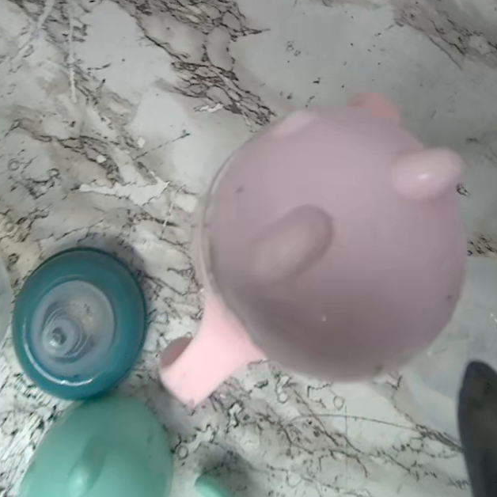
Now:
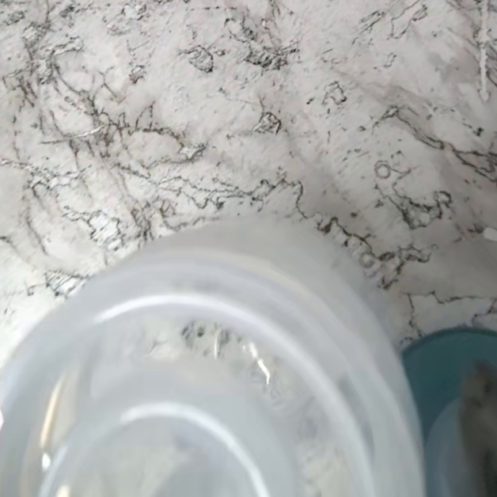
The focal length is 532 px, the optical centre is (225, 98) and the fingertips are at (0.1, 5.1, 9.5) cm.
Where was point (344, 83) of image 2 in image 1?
out of view
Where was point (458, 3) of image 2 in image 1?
[53, 39]
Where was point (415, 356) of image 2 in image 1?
[35, 274]
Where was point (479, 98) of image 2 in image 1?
[71, 102]
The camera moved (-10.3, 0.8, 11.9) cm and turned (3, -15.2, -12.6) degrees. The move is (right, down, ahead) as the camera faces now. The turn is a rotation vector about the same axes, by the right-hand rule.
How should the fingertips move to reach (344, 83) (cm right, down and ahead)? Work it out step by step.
Same point in image 1: out of view, so can't triangulate
Depth by eye ≈ 21.1 cm
Right of the camera = (x - centre x) * depth / focal length = (344 - 225) * 21.1 / 532 = 4.7 cm
Down from the camera = (y - centre y) * depth / focal length = (83 - 98) * 21.1 / 532 = -0.6 cm
From the fingertips = (right, down, depth) - fingertips = (4.7, -0.6, 21.1) - (0.1, 5.1, 9.5) = (4.6, -5.7, 11.6) cm
If I closed now, would that point be between the fingertips? no
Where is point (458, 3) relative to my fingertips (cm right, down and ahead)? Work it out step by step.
Same point in image 1: (53, 39)
Lens distortion: small
Corrected for the turn = (53, 39) rotated by (-3, 15.2, 12.6) degrees = (212, 50)
Disparity in x = 212 - 458 = -246 px
Pixels from centre = 212 - 225 = -13 px
Depth = (focal length * move right - pixels from centre * move ahead) / disparity = (532 * (-10.3) - (-13) * 11.9) / (-246) = (-5479.6 - (-154.7)) / (-246) = -5324.9 / (-246) = 21.6 cm
Right of the camera ≈ 9.5 cm
Down from the camera ≈ -3.6 cm
From the fingertips = (right, down, depth) - fingertips = (9.5, -3.6, 21.6) - (0.1, 5.1, 9.5) = (9.4, -8.7, 12.1) cm
If I closed now, would that point be between the fingertips? no
